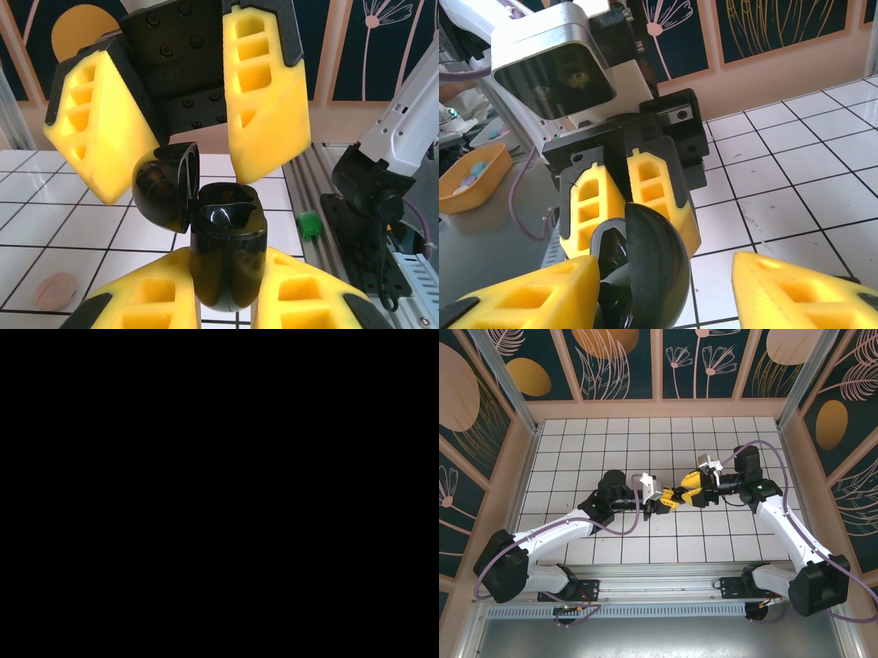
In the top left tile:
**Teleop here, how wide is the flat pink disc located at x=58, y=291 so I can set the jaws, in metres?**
approx. 0.048 m

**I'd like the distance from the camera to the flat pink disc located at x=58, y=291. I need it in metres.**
approx. 0.345 m

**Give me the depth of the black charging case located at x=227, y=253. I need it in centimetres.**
approx. 6.4 cm

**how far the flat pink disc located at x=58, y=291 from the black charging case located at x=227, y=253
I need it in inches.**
approx. 14.8 in

